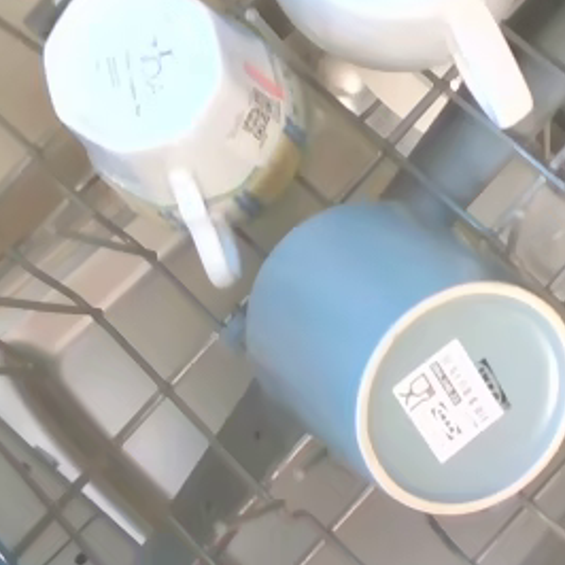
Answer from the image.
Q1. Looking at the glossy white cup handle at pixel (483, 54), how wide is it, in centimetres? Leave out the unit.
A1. 1.8

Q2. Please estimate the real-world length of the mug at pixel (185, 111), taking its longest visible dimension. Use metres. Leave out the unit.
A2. 0.100

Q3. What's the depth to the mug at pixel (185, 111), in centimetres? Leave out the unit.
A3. 40.7

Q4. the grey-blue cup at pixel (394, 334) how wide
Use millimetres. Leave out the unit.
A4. 75

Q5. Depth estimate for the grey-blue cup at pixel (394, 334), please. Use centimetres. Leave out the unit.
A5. 36.4

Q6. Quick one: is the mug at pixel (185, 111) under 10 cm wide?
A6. yes

